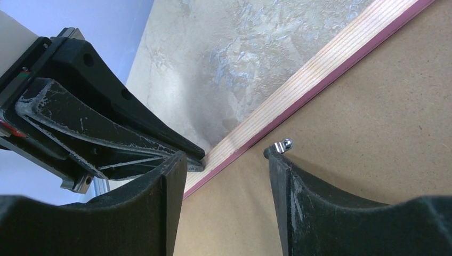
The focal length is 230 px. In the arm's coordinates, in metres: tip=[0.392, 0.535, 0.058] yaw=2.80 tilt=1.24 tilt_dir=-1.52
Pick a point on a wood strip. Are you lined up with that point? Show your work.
Wood strip: at (388, 13)
Going straight down, the gripper lands at: (255, 157)
Offset right in the image ≈ 0.090 m
Offset up in the image ≈ 0.062 m
Image right, in the arm's axes = (cos(yaw), sin(yaw)) = (cos(2.80), sin(2.80)) = (-0.942, 0.335)
Image up, in the arm's axes = (-sin(yaw), cos(yaw)) = (-0.335, -0.942)
Move = offset right × image right + offset up × image up = 0.090 × (-0.942, 0.335) + 0.062 × (-0.335, -0.942) = (-0.106, -0.028) m
Goal = tip + move = (0.392, 0.535) + (-0.106, -0.028) = (0.286, 0.507) m
Length of the move = √((-0.106)² + (-0.028)²) = 0.110 m
Lined up (within 0.02 m)? 0.110 ≥ 0.02, so no
